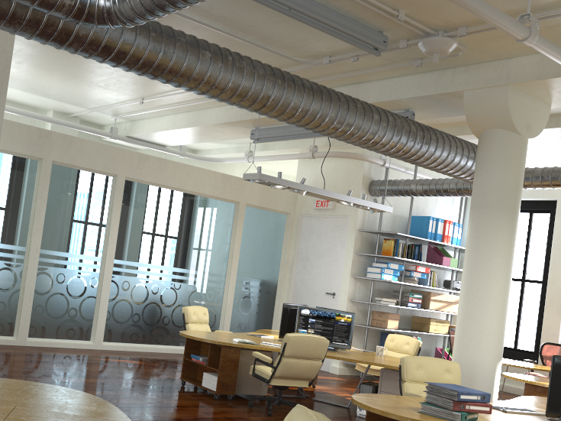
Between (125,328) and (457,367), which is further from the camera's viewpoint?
(125,328)

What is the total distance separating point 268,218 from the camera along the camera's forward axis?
46.8 ft

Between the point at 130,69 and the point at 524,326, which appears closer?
the point at 130,69

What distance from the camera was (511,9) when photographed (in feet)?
23.9

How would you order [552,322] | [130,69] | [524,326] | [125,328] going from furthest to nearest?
[524,326], [552,322], [125,328], [130,69]

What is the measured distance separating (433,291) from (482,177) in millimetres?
7065

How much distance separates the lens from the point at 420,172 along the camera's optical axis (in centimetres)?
1458

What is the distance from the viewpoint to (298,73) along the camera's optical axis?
31.9 ft

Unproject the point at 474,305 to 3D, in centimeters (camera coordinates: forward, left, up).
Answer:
(872, -219, -112)

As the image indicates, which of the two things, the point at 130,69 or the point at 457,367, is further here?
the point at 457,367

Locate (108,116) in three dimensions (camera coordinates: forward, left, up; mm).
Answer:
(13434, 3406, 1925)

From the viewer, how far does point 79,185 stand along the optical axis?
35.9 feet

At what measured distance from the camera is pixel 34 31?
535 cm

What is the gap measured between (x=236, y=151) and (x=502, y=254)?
25.4ft

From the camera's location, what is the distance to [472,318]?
8699 mm

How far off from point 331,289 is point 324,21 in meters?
7.43

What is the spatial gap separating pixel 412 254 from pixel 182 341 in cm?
477

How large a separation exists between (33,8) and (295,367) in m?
5.03

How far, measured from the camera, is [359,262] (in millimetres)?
13777

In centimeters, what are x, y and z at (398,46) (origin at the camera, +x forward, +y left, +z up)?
(827, -127, 184)

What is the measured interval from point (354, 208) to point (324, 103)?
6.15 m

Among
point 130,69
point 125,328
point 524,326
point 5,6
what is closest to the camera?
point 5,6

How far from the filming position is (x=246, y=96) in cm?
705
